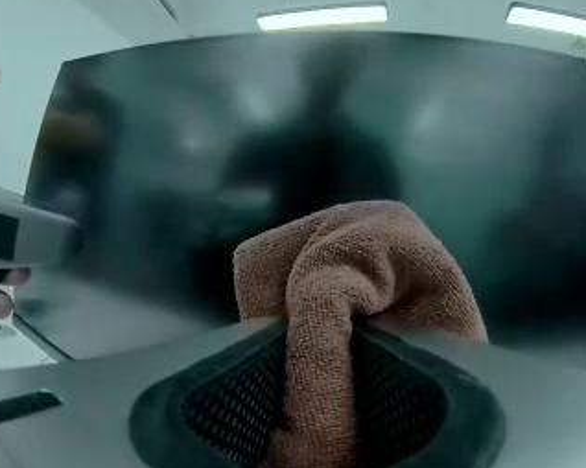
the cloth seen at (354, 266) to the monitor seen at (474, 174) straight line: 15 cm.
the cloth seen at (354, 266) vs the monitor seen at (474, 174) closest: The cloth.
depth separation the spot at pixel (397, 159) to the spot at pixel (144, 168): 6 cm.
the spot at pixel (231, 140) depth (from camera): 23 cm.
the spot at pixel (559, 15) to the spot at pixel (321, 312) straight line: 271 cm.
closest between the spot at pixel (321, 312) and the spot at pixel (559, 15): The spot at pixel (321, 312).
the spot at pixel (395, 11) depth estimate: 211 cm.
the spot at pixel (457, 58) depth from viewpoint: 17 cm.
